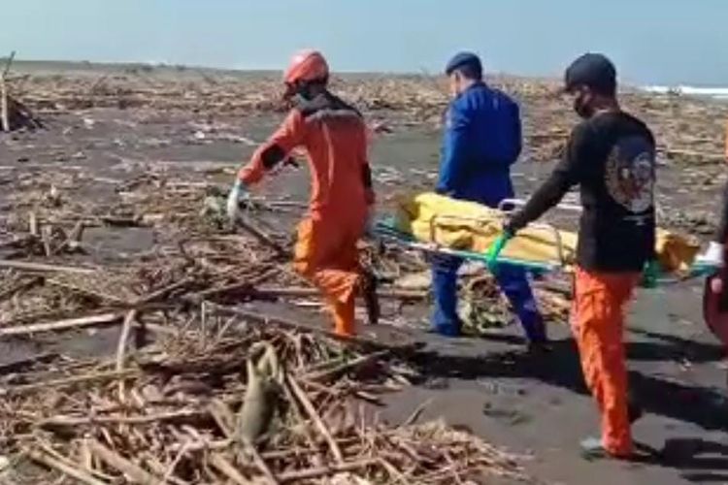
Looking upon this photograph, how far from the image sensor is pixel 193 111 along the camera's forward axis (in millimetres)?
27984

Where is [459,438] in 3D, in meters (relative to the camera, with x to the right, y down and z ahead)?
(0.47, 0.97, 7.00)

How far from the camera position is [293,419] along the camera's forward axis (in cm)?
717

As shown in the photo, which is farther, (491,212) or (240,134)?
(240,134)

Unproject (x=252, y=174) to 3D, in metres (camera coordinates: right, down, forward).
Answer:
(-0.67, -0.41, 8.49)

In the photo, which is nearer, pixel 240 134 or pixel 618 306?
pixel 618 306

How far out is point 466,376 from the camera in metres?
8.57

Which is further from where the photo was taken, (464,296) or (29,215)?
(29,215)

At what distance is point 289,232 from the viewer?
43.1ft

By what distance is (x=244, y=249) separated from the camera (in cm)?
1146

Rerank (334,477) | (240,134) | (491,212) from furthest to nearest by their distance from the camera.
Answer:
(240,134) → (491,212) → (334,477)

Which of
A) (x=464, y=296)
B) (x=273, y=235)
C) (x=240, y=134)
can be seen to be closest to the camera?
(x=464, y=296)

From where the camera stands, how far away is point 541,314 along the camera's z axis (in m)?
9.80

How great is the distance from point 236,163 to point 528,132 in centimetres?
664

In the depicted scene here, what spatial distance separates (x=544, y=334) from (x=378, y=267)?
2264 millimetres

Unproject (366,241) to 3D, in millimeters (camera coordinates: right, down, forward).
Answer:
(19, -11, 11016)

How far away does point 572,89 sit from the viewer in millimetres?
7000

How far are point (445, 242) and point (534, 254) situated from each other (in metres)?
0.58

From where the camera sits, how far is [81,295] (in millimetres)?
9656

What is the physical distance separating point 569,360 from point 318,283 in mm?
1726

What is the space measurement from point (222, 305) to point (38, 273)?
4.76 ft

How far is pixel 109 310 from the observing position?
9203mm

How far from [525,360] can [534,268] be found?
0.96 meters
